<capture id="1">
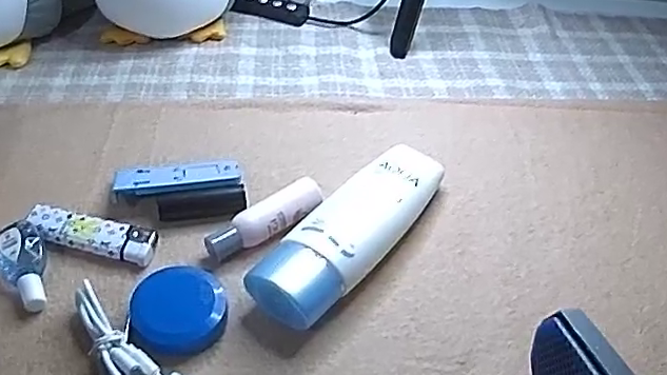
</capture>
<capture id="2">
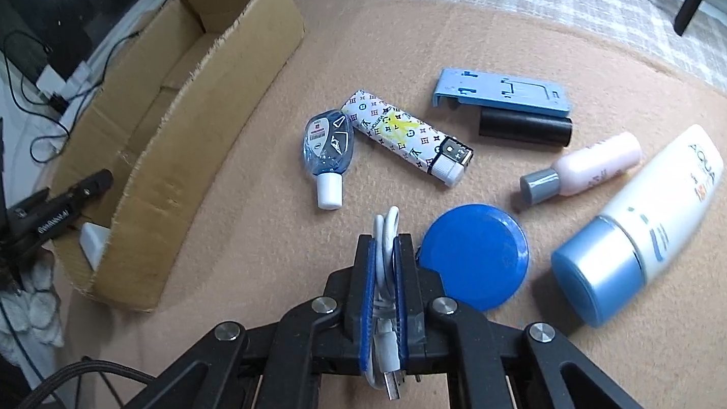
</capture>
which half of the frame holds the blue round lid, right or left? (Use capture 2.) right
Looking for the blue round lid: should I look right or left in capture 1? left
